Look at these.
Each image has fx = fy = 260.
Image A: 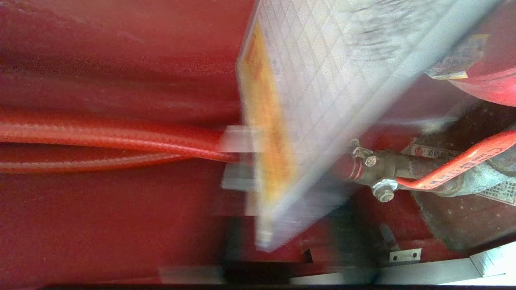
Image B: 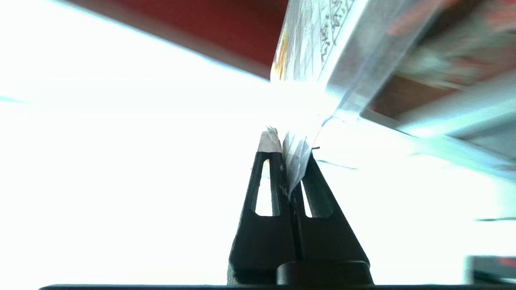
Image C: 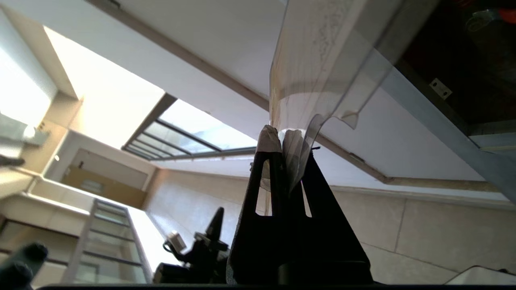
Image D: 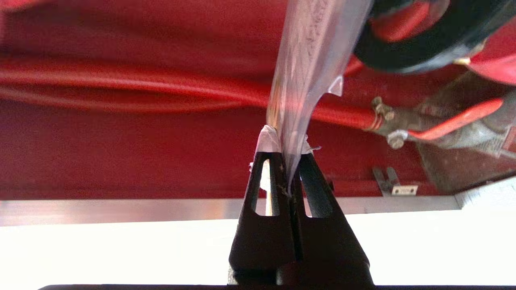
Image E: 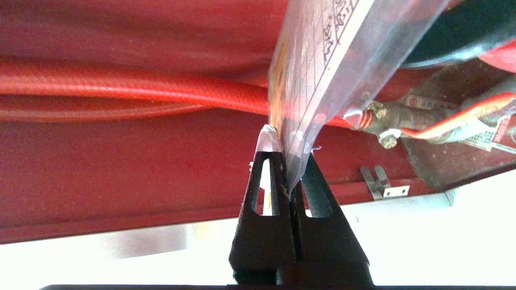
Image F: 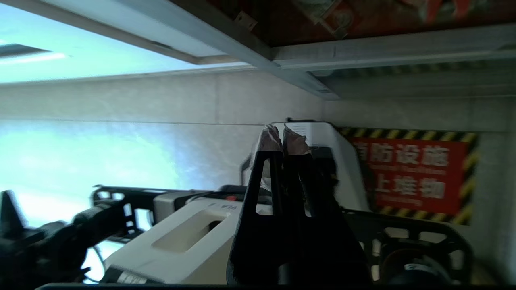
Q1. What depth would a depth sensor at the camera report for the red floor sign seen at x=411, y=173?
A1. The camera is 1.135 m from the red floor sign seen at x=411, y=173.

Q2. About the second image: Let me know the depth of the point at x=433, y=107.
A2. Roughly 0.368 m from the viewpoint.

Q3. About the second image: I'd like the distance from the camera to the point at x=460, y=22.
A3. About 0.318 m from the camera.

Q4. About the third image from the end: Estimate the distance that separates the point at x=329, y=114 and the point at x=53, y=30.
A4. About 0.282 m.

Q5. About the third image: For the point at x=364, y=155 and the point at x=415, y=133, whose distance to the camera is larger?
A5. The point at x=364, y=155 is farther.

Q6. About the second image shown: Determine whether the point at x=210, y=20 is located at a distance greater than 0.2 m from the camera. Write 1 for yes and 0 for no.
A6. 1

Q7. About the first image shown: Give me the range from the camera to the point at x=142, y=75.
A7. About 0.225 m from the camera.

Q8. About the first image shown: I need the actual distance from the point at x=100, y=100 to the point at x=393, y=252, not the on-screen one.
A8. Looks like 0.308 m.

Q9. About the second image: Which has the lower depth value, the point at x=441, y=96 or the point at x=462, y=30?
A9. Should be the point at x=462, y=30.

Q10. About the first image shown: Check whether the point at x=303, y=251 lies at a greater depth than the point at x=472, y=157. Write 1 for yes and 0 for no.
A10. 1

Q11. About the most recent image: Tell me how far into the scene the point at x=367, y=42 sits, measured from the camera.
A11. 0.328 m.

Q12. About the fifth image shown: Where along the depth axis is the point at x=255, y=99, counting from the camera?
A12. The point at x=255, y=99 sits about 0.213 m away.

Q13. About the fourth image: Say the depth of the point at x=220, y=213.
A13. It's about 0.253 m away.

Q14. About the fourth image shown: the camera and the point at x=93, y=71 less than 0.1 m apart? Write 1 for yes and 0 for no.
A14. 0

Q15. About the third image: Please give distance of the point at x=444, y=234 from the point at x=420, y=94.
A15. Approximately 1.189 m.

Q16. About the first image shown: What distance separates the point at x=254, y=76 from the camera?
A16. I'd estimate 0.175 m.

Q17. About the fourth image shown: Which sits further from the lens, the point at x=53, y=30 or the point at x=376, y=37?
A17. the point at x=53, y=30

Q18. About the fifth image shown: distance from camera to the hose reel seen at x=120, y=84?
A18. Approximately 0.184 m.

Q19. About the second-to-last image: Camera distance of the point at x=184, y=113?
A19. Looks like 0.270 m.

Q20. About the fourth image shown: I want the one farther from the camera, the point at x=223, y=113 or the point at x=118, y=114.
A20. The point at x=223, y=113 lies farther out.

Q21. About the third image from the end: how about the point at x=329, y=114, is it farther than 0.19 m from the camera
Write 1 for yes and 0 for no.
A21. 1

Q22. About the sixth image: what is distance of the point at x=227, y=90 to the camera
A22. It's about 1.479 m away.

